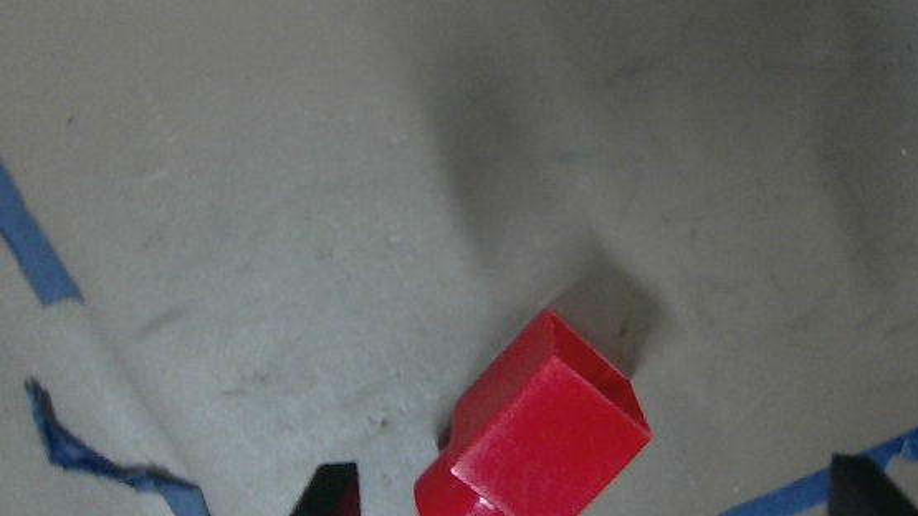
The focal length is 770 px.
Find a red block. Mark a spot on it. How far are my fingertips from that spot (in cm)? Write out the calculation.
Where the fingertips would meet: pixel (589, 475), depth ≈ 16.0 cm
Red block: pixel (549, 425), depth ≈ 17.1 cm
Forward = object depth − fingertip depth = 17.1 − 16.0 = 1.1 cm
Right of the fingertips ≈ -0.8 cm
Down from the fingertips ≈ -0.7 cm
Total distance = √(forward² + right² + down²) = √(1.1² + (-0.8)² + (-0.7)²) = 1.5 cm
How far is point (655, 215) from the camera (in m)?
0.195
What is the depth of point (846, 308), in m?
0.202
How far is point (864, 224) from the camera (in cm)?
19.8
